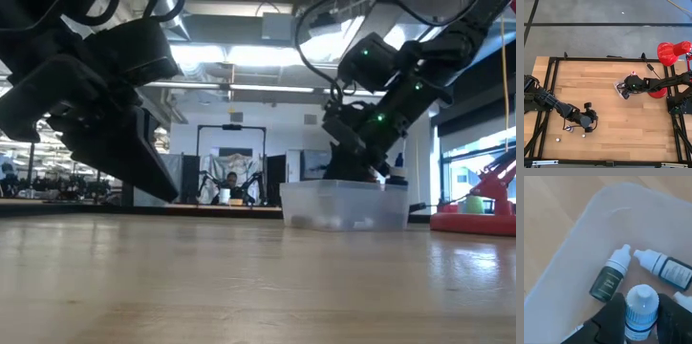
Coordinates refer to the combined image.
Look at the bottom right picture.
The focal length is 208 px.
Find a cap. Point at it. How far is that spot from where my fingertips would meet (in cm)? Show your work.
Where the fingertips would meet: pixel (641, 306), depth ≈ 10.9 cm
Cap: pixel (642, 301), depth ≈ 9.0 cm
Forward = object depth - fingertip depth = 9.0 - 10.9 = -1.9 cm
Right of the fingertips ≈ -0.1 cm
Down from the fingertips ≈ -0.5 cm
Distance = √(forward² + right² + down²) = √((-1.9)² + (-0.1)² + (-0.5)²) = 2.0 cm
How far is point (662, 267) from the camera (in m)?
0.155
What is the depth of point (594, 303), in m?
0.169
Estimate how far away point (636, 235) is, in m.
0.189
